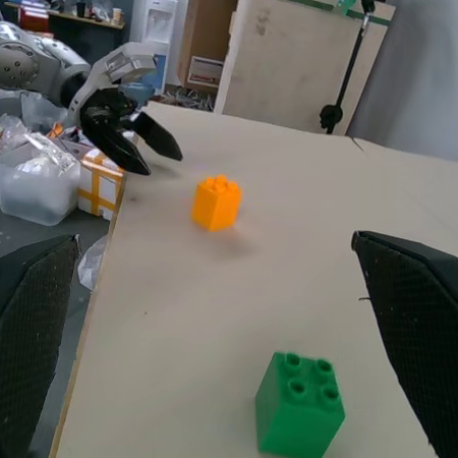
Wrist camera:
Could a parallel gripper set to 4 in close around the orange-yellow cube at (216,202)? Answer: yes
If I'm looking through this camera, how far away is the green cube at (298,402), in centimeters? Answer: 18.5 cm
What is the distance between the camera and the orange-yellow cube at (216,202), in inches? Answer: 14.1 in
